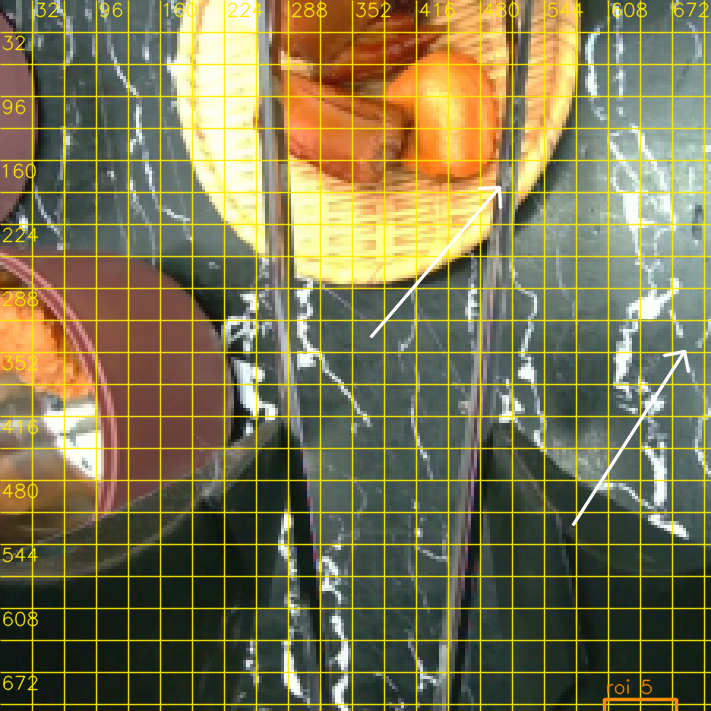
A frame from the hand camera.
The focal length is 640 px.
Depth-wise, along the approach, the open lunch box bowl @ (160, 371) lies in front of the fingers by 85 millimetres.
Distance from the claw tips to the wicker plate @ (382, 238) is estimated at 143 millimetres.
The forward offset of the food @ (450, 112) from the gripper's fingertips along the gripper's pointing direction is 144 millimetres.
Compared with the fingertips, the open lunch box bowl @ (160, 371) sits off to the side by 97 millimetres left.
